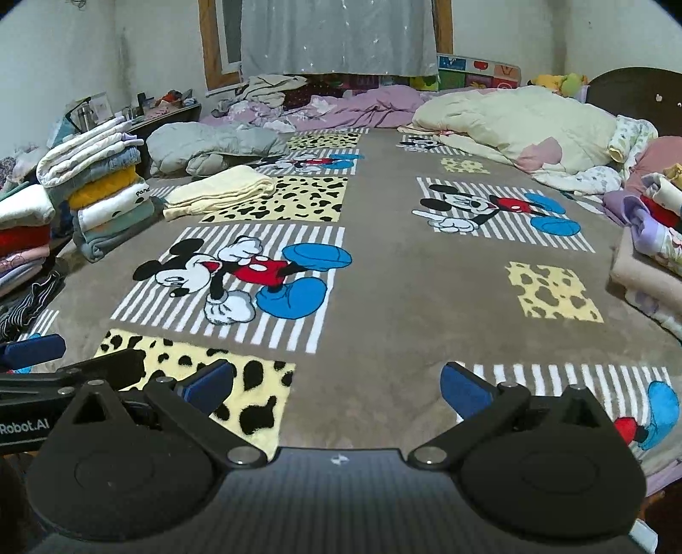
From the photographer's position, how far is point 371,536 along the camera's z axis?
37 millimetres

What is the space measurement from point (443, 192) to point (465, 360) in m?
0.48

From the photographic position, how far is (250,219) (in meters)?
0.62

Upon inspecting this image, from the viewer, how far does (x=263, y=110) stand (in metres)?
1.40

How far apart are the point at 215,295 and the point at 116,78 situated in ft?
7.83

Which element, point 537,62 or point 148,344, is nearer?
point 148,344

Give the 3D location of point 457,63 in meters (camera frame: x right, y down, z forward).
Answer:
(0.702, -1.298, 1.402)

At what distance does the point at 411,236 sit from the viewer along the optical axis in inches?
21.24

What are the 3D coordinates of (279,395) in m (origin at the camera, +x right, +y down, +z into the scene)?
(-0.058, 0.111, 0.314)

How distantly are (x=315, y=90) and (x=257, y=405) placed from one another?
173.7 cm

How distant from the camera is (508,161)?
2.808 feet

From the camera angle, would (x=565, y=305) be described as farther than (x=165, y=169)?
No

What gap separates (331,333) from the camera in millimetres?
376

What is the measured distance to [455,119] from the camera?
1.03 m

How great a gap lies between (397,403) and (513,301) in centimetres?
22.7

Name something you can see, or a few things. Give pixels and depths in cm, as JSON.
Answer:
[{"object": "blanket", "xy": [384, 272], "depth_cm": 46.2}]

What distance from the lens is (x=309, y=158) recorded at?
96.8 cm

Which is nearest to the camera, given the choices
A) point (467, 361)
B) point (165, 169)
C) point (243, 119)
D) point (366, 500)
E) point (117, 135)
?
point (366, 500)
